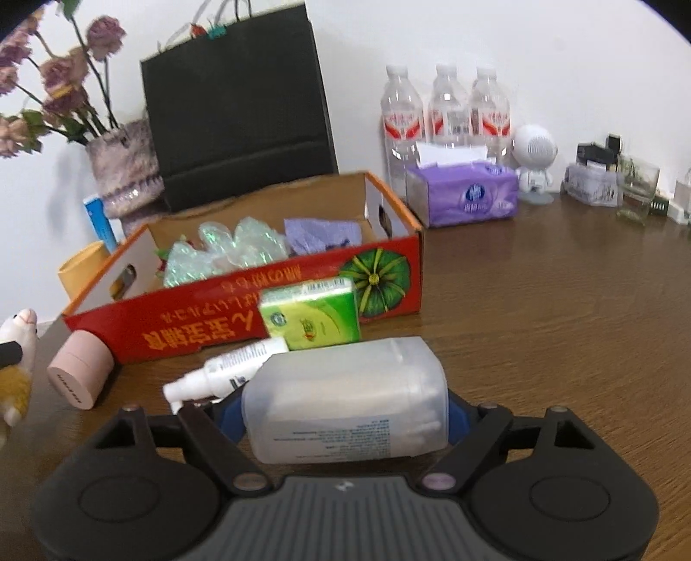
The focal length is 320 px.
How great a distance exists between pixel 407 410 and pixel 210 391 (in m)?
0.149

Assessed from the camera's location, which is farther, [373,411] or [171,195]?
[171,195]

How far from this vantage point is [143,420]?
0.248ft

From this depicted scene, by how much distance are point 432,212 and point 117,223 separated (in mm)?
557

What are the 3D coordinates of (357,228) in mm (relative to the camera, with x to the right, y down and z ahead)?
(16, -105, 394)

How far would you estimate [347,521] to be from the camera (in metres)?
0.045

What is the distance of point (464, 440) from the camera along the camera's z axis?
0.238ft

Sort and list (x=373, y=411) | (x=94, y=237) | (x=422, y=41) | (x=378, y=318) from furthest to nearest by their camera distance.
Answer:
(x=94, y=237), (x=422, y=41), (x=378, y=318), (x=373, y=411)

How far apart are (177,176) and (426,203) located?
0.346m

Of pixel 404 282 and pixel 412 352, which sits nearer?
pixel 412 352

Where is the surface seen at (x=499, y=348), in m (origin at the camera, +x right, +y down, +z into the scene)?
(0.112, 0.026, 0.213)

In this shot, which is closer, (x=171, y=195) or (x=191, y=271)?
(x=191, y=271)

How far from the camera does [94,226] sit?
451 millimetres

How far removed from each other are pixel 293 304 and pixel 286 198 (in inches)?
9.48

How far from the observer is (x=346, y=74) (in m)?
0.403

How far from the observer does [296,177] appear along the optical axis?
0.395 metres

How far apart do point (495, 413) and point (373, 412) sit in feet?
0.135

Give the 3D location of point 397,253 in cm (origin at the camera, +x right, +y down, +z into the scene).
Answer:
(3.6, -4.1, 22.0)

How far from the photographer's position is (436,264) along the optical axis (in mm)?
318

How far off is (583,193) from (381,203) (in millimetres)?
415

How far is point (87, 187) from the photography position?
49.1 cm

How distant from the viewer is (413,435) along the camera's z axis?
107 mm

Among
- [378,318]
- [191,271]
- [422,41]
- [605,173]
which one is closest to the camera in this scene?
[378,318]
